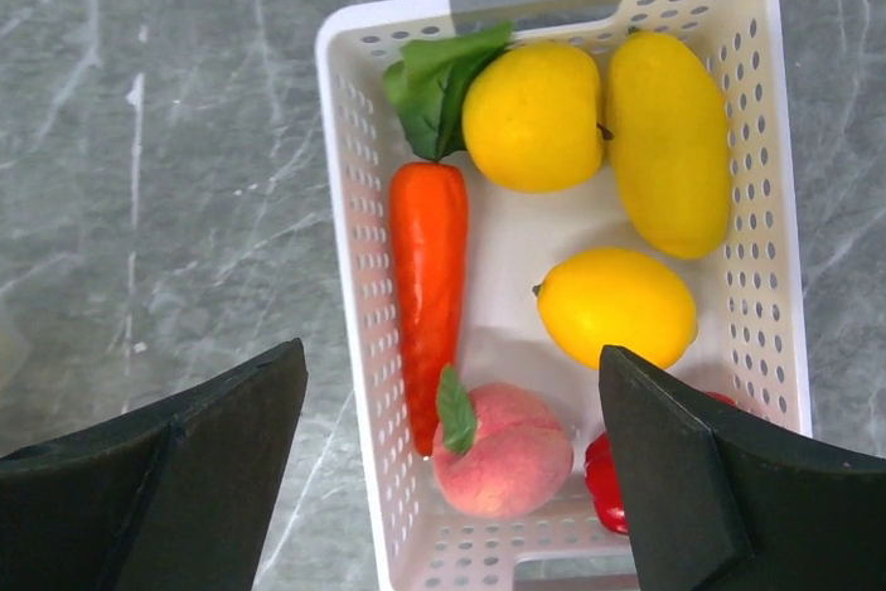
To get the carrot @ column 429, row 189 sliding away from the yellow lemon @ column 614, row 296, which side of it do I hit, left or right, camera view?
right

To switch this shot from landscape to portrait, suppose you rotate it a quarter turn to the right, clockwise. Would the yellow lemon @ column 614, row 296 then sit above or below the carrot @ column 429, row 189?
below

